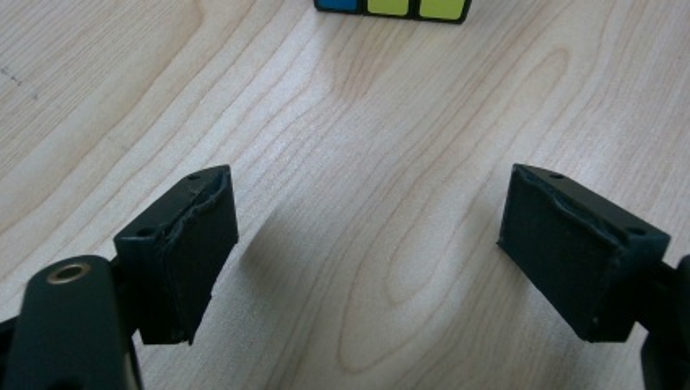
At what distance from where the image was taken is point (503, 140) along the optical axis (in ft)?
0.368

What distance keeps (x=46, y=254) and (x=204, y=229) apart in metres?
0.074

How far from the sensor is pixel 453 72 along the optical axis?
0.400 feet

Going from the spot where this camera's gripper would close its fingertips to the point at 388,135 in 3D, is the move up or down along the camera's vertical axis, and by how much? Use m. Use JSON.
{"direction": "up", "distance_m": 0.022}

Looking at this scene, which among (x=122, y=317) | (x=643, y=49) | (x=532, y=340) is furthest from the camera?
(x=643, y=49)

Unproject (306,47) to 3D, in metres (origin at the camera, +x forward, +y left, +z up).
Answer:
(0.130, 0.014, 0.055)

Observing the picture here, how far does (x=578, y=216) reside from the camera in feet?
0.230

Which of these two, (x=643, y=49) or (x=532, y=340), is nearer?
(x=532, y=340)

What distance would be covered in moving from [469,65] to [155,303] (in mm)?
117

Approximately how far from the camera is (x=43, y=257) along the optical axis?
0.112m

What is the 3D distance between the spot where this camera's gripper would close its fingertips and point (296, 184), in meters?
0.026

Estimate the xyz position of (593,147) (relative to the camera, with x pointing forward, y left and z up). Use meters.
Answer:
(0.110, -0.078, 0.015)

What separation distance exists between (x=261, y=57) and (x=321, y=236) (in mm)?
72

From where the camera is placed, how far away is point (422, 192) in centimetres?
10.9

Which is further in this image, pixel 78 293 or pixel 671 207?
pixel 671 207

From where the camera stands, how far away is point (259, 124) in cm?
12.1

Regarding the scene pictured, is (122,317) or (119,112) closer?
(122,317)

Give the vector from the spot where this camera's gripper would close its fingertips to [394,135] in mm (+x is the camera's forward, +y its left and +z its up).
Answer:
(4, -6, 22)

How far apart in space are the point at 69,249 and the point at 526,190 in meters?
0.136

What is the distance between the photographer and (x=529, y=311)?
0.097 metres

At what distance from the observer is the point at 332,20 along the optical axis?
0.438 feet

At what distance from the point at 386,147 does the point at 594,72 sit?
0.075 metres

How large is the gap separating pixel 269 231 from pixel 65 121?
8.9 cm

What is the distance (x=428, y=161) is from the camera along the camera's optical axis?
0.367 ft

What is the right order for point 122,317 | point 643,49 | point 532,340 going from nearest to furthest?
point 122,317, point 532,340, point 643,49

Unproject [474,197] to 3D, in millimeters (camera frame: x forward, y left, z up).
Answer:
(107, -39, -1)

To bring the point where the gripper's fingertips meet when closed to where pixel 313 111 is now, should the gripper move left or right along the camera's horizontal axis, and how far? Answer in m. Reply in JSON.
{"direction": "left", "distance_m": 0.021}
